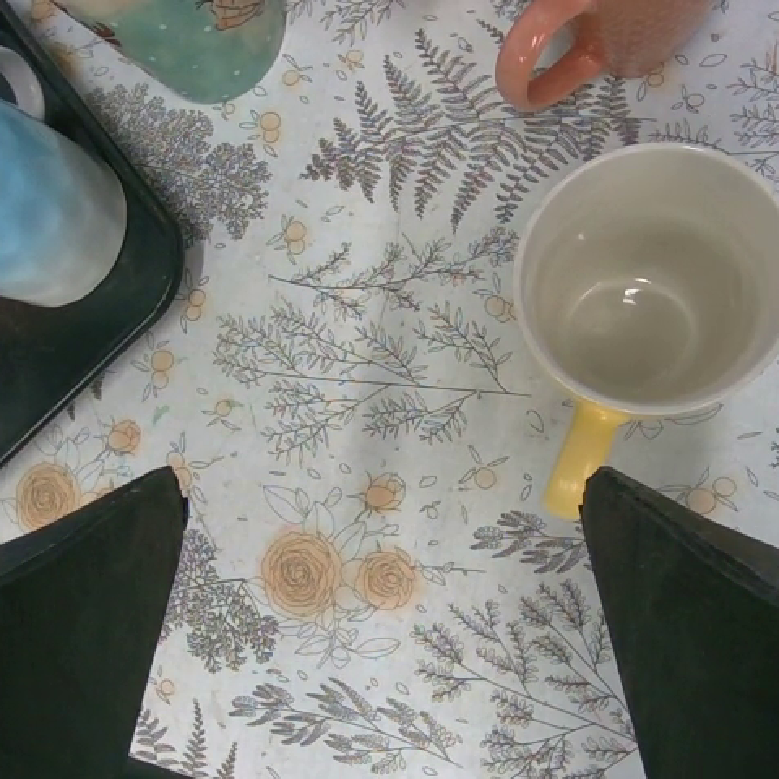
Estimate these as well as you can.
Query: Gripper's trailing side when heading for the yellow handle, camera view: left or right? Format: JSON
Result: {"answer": "left"}
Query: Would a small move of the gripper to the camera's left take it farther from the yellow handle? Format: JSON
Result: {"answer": "yes"}
